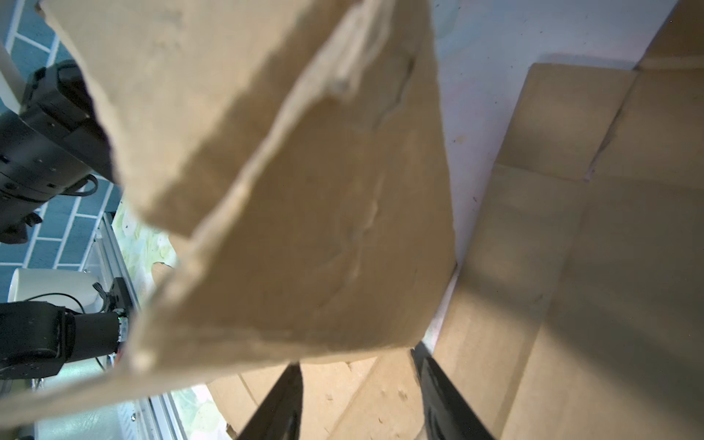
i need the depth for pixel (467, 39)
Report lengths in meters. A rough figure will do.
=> 0.18 m
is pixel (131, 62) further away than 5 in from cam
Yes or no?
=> no
